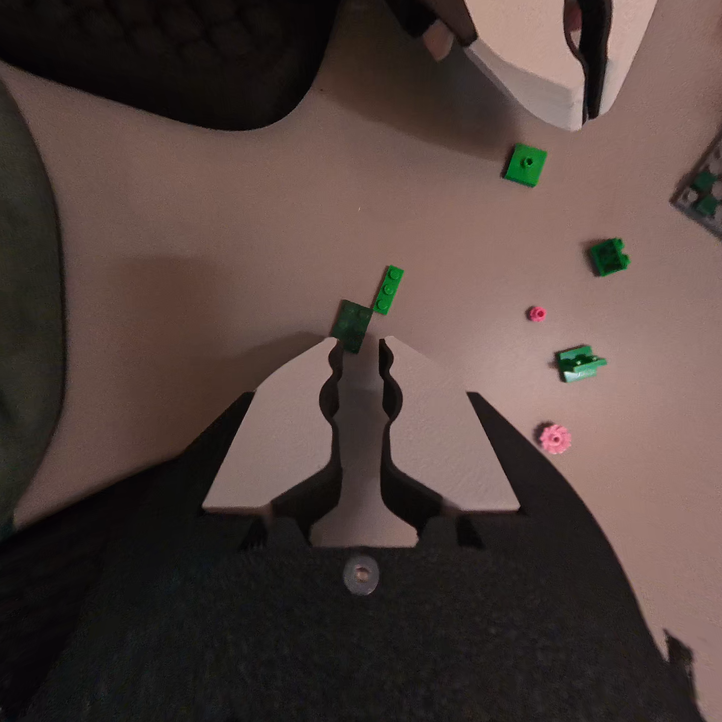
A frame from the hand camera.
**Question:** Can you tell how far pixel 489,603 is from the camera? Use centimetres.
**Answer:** 4.6cm

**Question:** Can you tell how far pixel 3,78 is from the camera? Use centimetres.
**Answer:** 15.0cm

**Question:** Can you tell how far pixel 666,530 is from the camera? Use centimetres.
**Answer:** 16.3cm

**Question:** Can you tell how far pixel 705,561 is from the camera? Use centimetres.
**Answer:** 16.4cm

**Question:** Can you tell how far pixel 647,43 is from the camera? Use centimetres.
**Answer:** 14.6cm

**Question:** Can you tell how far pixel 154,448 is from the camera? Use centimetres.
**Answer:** 16.4cm

